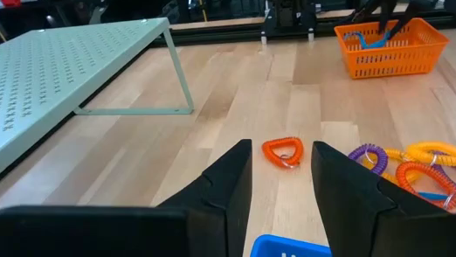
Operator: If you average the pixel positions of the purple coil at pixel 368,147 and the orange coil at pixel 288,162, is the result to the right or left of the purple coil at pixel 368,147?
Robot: Left.
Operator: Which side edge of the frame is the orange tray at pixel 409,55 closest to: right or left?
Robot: Right.
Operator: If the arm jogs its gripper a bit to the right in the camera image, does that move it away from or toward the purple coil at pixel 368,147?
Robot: Toward.
